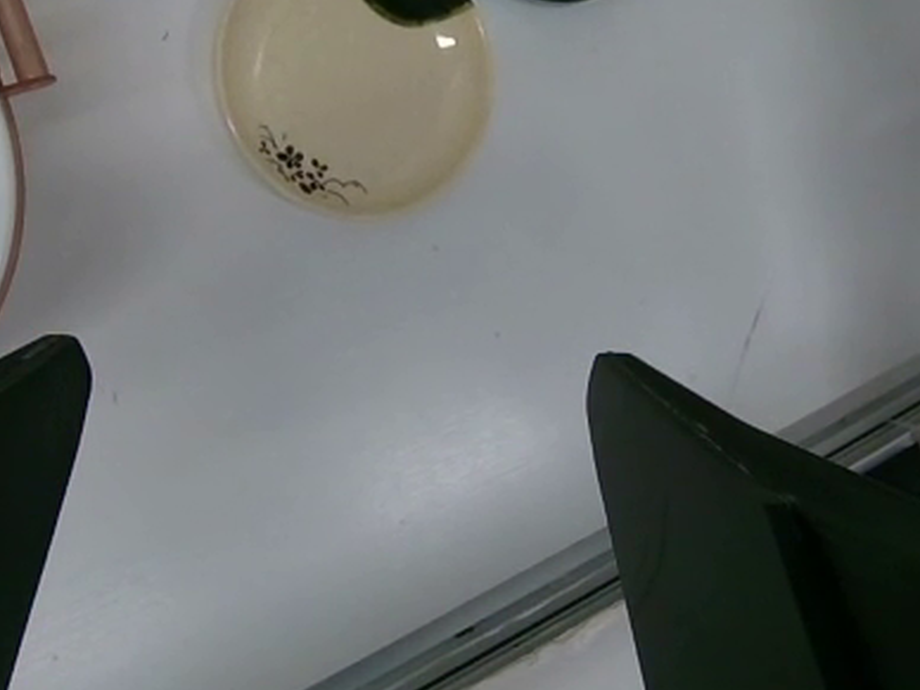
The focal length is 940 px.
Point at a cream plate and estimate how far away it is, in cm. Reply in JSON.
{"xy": [352, 46], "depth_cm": 49.0}
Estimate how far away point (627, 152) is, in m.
0.558
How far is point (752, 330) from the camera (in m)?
0.595
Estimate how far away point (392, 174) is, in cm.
49.8
